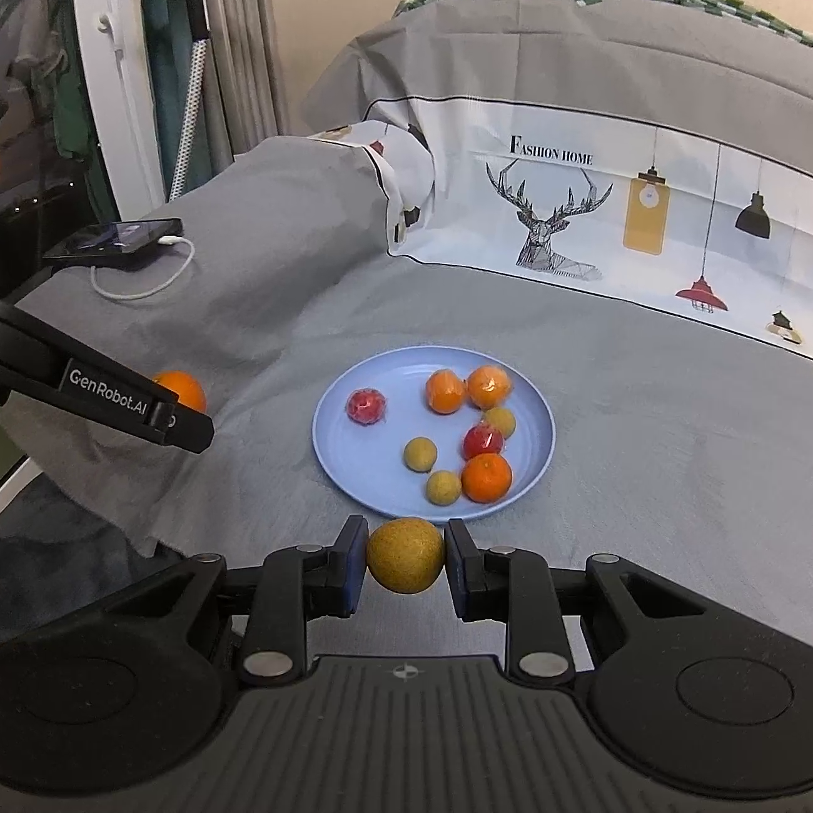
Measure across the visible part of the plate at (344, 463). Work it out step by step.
Actual size ≈ 19.8 cm
Edge pixels: (312, 418), (553, 450)
Apparent size = √((553 - 312)² + (450 - 418)²) = 243 px
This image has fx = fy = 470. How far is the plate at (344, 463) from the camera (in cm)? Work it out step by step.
Distance = focal length · actual size / apparent size = 470 · 19.8 / 243 = 38.3 cm
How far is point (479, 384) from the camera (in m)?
0.404
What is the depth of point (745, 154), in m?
0.450
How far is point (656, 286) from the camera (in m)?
0.572
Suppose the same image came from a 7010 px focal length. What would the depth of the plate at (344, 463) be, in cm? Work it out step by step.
Distance = focal length · actual size / apparent size = 7010 · 19.8 / 243 = 571.2 cm
